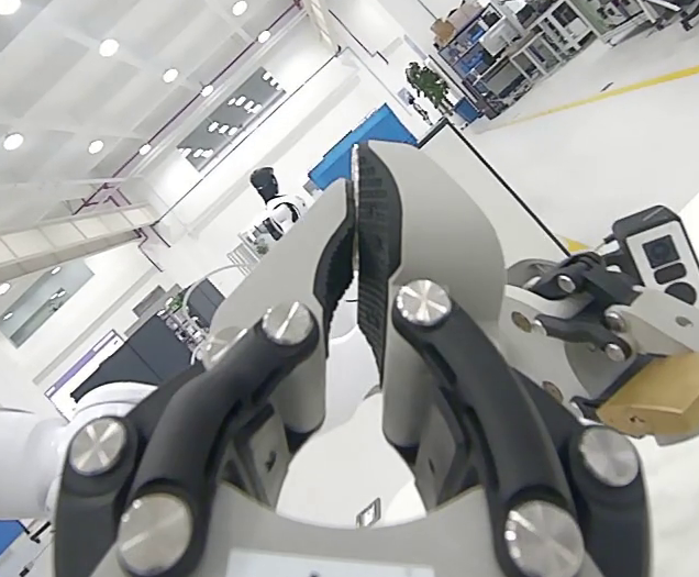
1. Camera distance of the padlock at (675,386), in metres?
0.192 m
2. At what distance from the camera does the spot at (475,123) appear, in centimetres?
669.2 cm
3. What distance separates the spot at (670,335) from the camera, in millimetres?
204 mm
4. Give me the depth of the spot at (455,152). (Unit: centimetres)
227.9 cm
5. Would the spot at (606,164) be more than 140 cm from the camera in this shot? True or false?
true
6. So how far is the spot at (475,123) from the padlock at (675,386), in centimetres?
704.5 cm
